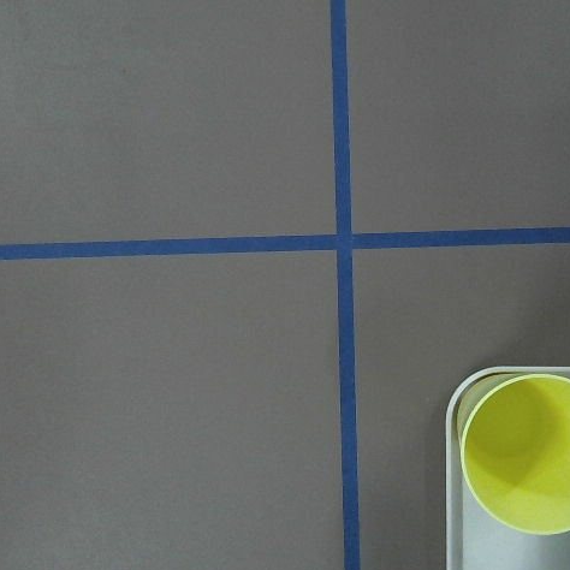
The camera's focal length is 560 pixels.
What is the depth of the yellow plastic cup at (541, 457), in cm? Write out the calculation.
Actual size ≈ 8.7 cm
Opposite edges: (541, 374), (541, 534)
Size in pixels = 534 − 374 = 160 px
Distance = focal length × actual size / size in pixels = 560 × 8.7 / 160 = 30.4 cm
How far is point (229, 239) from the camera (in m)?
0.365
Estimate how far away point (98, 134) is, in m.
0.372
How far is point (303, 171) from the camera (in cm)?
36.3
